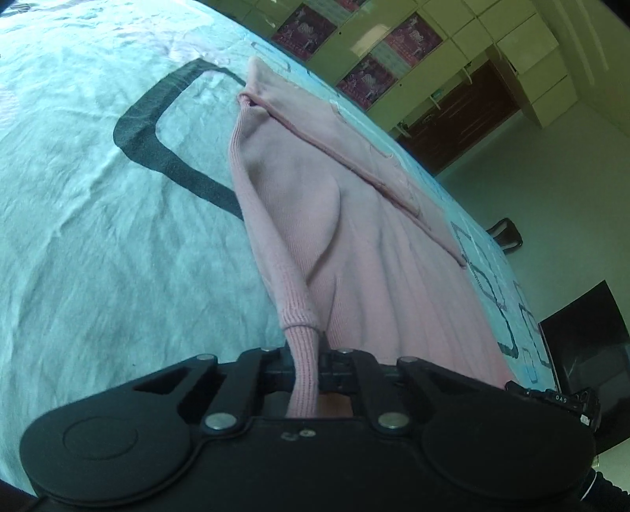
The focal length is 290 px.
Operator: How much distance separates the camera from the pink ribbed knit garment near (354, 220)? Round it. Don't use digits.
Robot: Twenty-eight centimetres.
Operator: quick check: the light blue bedsheet near (98, 236) or the floor near (531, 177) closer to cam?
Robot: The light blue bedsheet.
Operator: Who's farther from the camera here, point (234, 51) or point (391, 141)?
Robot: Point (391, 141).
Operator: Report the depth value at point (95, 319). Round it. Don't use digits.
Robot: Nine centimetres.
Operator: Depth to point (347, 86), please. Round it. Don't use digits.
Robot: Two hundred twenty-eight centimetres.
Operator: What's the camera's distance to point (269, 231)? Round it. Don't use digits.
Robot: Sixteen centimetres.
